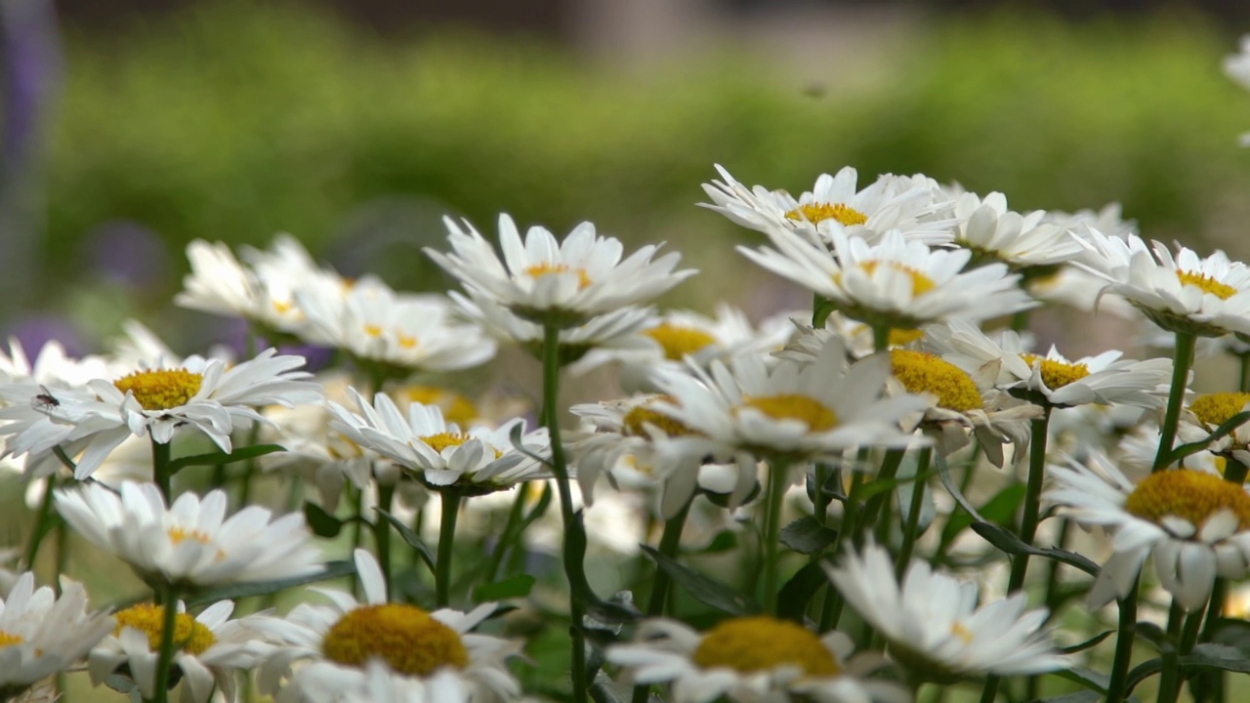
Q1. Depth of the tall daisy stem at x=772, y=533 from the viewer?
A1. 418 mm

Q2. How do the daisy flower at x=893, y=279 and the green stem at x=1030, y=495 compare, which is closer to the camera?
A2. the daisy flower

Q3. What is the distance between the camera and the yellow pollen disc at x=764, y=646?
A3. 388 mm

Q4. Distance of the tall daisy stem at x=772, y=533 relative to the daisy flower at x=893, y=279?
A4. 58 mm

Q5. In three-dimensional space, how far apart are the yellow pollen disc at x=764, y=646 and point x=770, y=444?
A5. 40 mm

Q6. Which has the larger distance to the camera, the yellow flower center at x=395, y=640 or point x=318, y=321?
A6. point x=318, y=321

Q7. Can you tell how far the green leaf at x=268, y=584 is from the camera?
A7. 460 mm

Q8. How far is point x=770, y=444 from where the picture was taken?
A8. 400 mm

